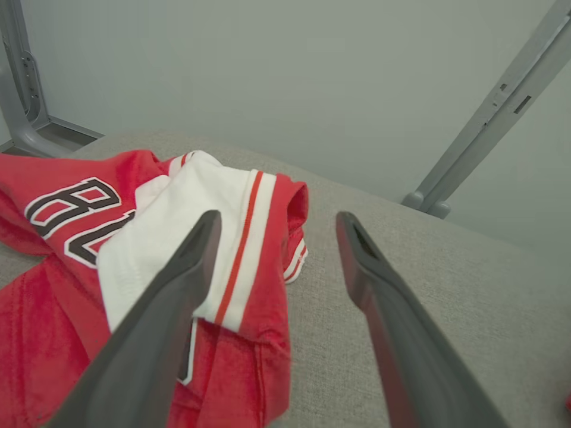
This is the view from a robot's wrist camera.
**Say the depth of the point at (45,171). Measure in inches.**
6.7 inches

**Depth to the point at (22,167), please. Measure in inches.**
6.6 inches

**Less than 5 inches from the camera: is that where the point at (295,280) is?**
no

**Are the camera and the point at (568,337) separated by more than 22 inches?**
no

